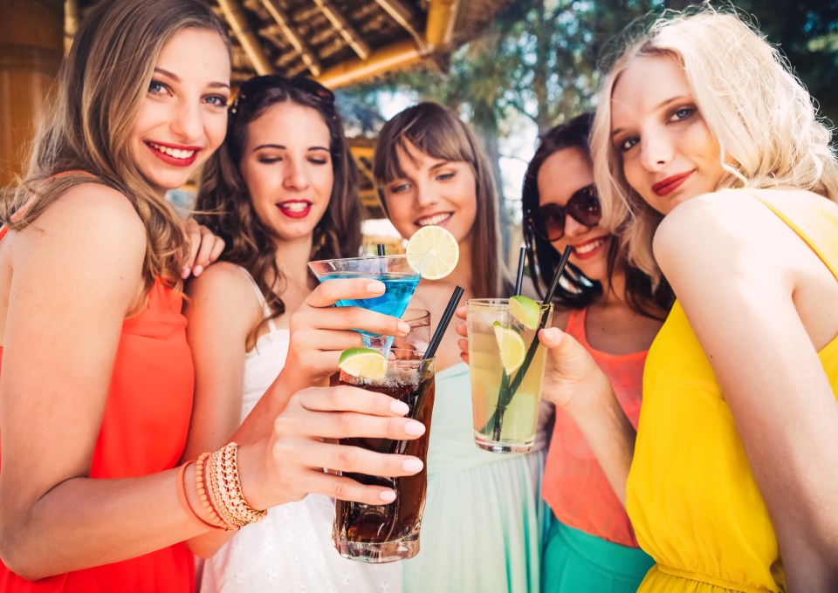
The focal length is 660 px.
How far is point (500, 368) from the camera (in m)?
0.545
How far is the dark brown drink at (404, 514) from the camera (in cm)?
47.5
